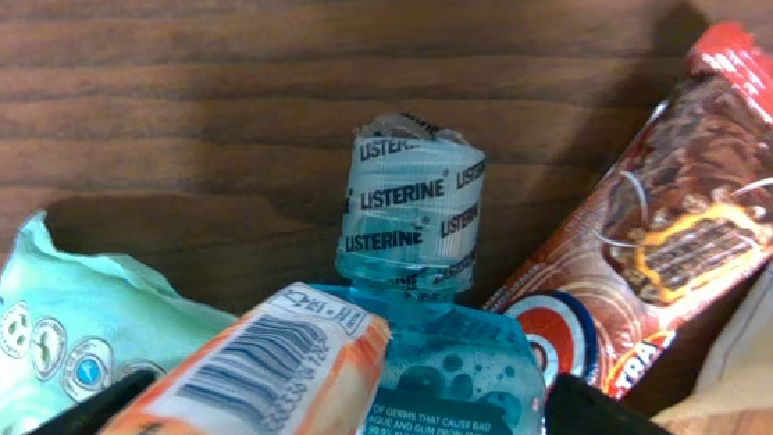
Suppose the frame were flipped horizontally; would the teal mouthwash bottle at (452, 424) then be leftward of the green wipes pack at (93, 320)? yes
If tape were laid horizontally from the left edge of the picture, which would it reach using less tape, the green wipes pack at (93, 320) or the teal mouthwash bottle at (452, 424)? the green wipes pack
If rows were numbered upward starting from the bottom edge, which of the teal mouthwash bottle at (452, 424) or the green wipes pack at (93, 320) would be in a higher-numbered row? the green wipes pack
